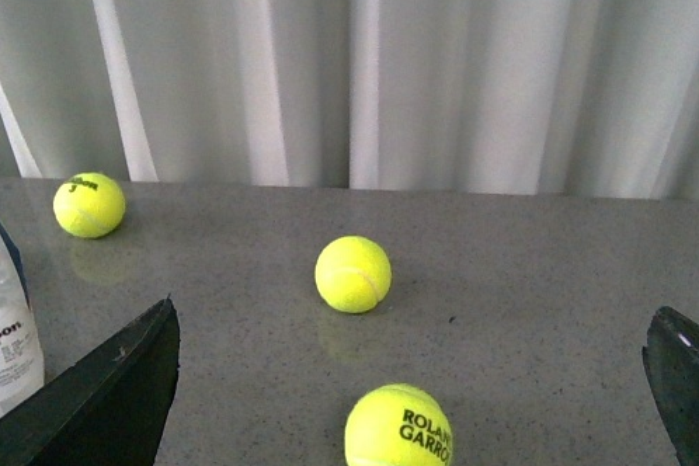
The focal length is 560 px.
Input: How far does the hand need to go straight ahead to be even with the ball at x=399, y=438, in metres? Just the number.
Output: 0.133
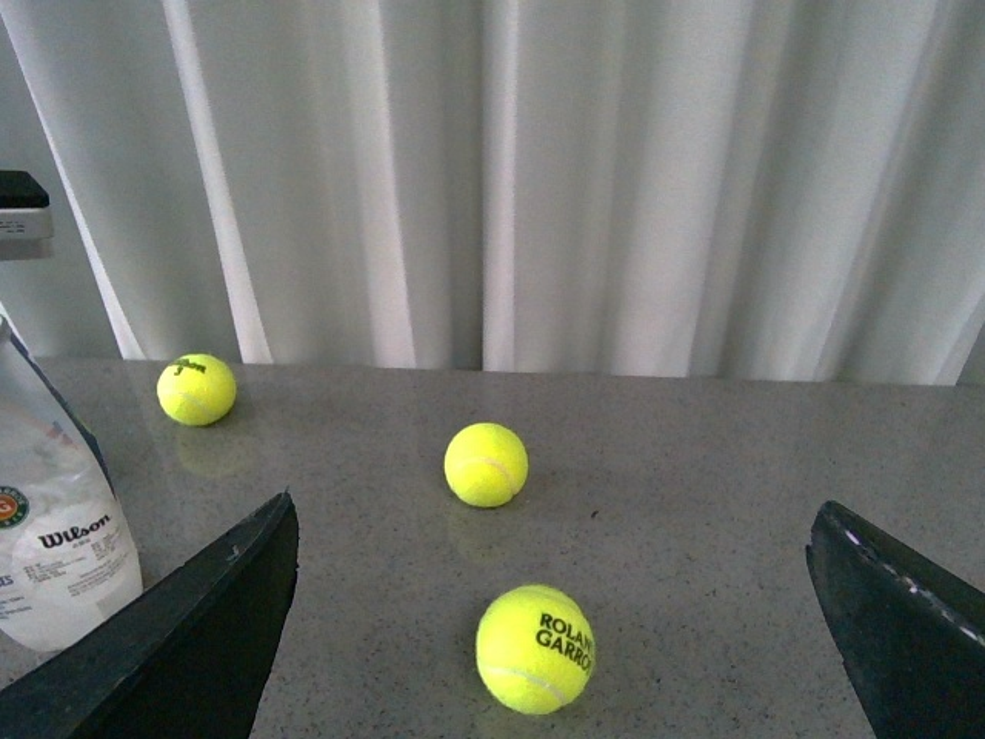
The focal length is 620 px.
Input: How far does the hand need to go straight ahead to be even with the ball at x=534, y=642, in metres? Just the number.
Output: 0.134
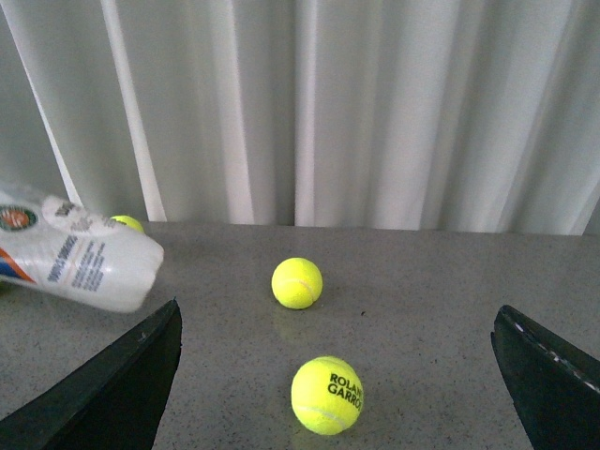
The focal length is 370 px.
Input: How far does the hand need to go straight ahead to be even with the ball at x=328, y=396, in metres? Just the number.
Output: 0.131
